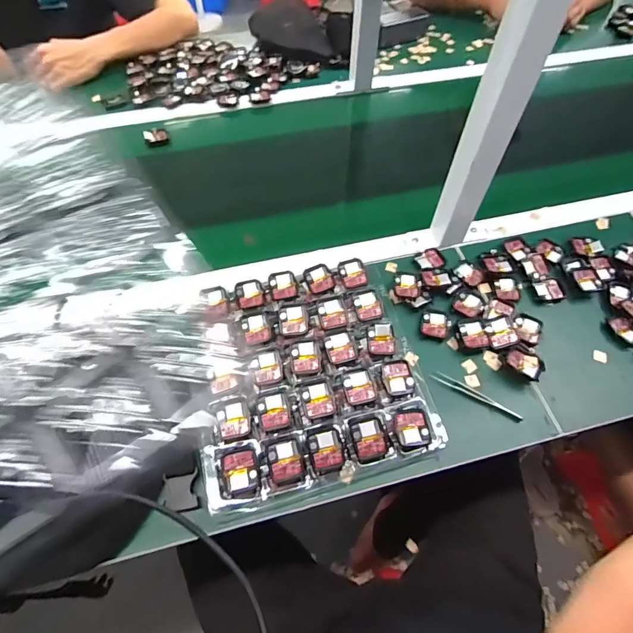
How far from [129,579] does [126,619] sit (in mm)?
80

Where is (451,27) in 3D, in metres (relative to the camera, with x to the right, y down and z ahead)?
(0.340, -0.728, 0.993)

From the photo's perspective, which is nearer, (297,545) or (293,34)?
(297,545)

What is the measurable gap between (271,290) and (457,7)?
96.8cm

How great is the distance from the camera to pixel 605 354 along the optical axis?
519 mm

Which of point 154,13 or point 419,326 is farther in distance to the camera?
point 154,13

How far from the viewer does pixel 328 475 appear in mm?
428

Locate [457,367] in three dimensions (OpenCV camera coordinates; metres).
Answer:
(0.181, 0.065, 0.506)

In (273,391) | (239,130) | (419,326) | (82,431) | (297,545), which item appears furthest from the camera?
(239,130)

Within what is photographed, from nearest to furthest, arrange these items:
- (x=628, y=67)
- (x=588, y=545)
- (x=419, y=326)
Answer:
(x=419, y=326)
(x=628, y=67)
(x=588, y=545)

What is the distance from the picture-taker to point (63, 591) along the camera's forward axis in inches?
21.67

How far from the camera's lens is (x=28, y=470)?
0.194 meters

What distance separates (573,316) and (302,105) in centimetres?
66.1

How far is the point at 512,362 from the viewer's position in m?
0.492

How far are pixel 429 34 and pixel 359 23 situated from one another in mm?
349

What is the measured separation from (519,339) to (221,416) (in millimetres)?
386

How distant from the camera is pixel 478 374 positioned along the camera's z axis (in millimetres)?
506

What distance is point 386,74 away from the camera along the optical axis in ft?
2.924

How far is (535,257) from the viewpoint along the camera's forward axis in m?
0.586

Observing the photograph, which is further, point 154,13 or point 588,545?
point 588,545

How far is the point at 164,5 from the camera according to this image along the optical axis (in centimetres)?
90.8

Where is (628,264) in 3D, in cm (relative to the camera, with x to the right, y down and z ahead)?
(45.9, -7.7, 57.9)

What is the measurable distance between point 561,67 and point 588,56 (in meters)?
0.084
